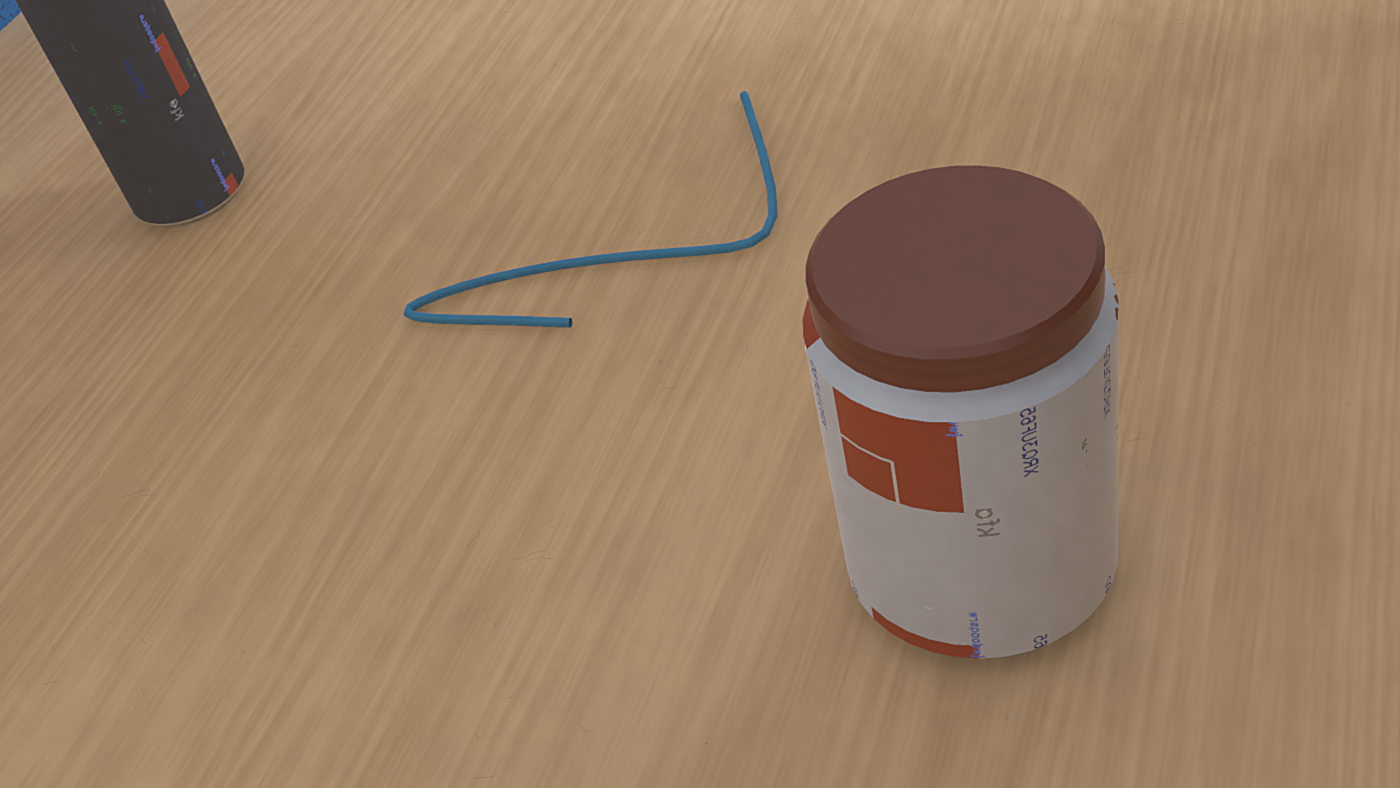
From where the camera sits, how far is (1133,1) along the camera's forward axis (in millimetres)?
675

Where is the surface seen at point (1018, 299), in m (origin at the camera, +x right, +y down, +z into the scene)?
(0.077, -0.023, 0.371)

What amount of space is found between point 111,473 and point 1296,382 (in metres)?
0.423

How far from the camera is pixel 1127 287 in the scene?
54.7 cm

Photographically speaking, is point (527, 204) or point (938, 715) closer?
point (938, 715)

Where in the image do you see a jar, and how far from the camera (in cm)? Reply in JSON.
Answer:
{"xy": [969, 406], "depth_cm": 37.3}

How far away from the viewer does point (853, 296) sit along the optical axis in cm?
38.3

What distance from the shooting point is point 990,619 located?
0.428 metres

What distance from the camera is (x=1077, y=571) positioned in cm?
42.6

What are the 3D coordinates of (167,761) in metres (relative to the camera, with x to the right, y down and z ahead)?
(-0.165, 0.114, 0.477)

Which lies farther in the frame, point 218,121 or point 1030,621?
point 218,121

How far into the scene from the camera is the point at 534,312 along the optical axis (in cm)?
59.9

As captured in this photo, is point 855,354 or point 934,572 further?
point 934,572

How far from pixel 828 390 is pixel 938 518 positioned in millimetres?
45

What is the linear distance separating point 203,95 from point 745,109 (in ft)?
0.772

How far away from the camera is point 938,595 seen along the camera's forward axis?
0.425 meters

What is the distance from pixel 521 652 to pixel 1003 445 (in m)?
0.179

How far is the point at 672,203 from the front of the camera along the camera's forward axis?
0.633m
